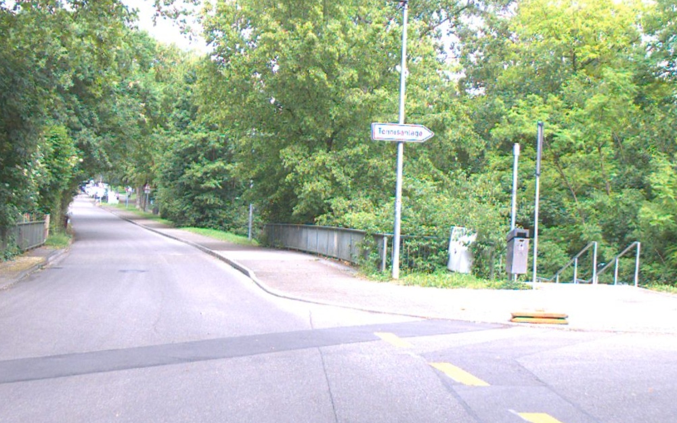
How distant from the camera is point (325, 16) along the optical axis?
4089 centimetres

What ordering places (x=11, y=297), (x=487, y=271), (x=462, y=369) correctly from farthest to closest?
(x=487, y=271) > (x=11, y=297) > (x=462, y=369)

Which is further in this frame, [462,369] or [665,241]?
[665,241]

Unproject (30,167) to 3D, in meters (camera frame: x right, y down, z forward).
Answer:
(-8.18, -1.12, 28.83)

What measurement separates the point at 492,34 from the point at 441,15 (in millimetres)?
12144

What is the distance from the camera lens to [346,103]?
39.9 m

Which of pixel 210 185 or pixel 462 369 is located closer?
pixel 462 369

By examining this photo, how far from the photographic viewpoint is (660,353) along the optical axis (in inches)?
517

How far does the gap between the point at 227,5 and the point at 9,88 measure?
1750 centimetres

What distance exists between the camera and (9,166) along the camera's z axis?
93.3 ft

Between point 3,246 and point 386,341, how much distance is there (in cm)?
1903

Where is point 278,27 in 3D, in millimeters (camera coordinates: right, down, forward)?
(-2155, -6252, 39083)

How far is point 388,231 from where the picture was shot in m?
26.9

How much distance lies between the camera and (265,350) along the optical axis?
1270 cm

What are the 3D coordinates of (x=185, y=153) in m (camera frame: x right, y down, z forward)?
(-11.03, -3.99, 78.33)

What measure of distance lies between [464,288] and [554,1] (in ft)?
105

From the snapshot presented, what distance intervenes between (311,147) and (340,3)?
519 cm

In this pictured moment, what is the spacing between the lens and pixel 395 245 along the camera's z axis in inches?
1054

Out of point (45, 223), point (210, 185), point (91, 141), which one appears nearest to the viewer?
point (45, 223)

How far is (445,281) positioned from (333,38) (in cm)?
1746

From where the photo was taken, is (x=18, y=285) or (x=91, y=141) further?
(x=91, y=141)

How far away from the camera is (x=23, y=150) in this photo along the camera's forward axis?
1036 inches

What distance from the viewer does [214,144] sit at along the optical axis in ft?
250
